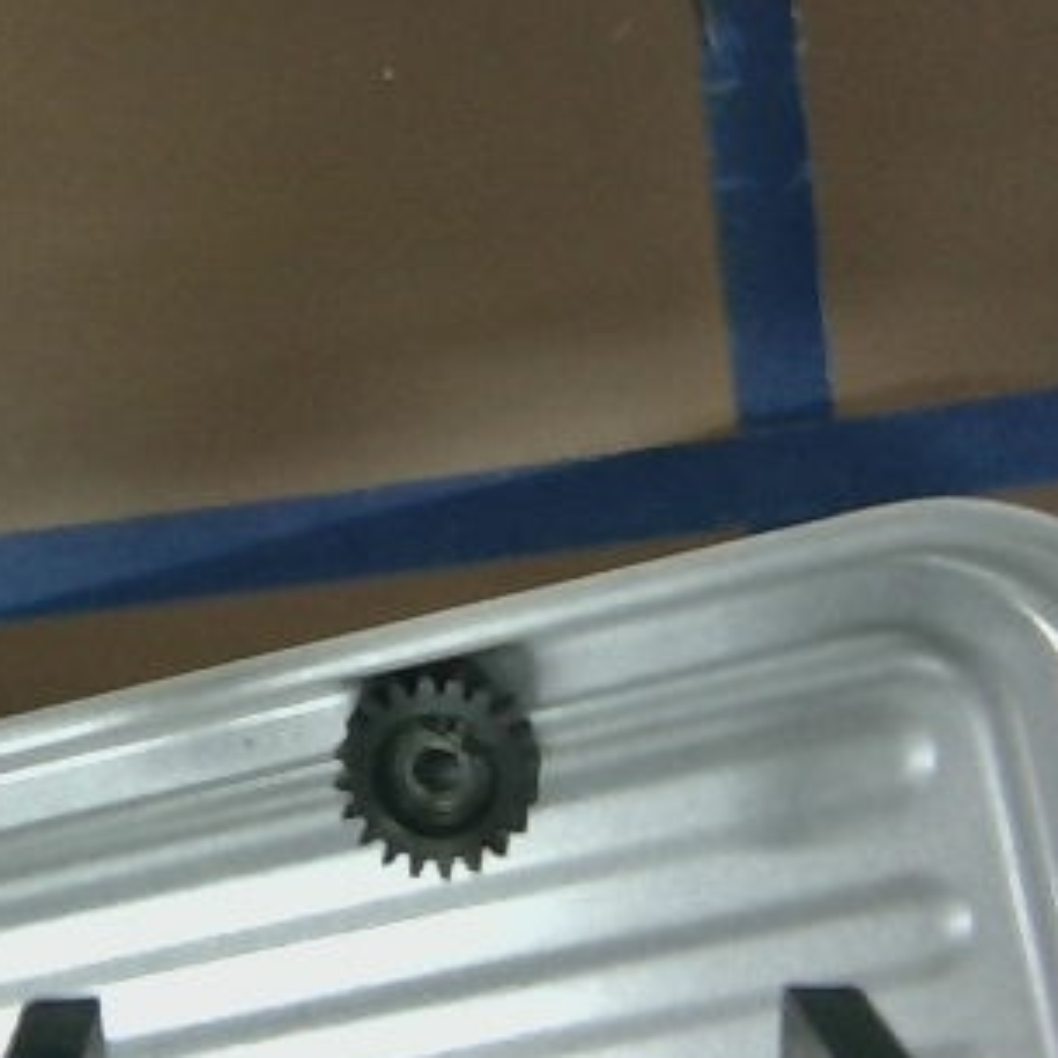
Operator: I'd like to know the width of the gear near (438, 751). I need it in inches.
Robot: My estimate is 0.8 inches.
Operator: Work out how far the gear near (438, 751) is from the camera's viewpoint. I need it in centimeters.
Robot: The depth is 17.2 centimeters.
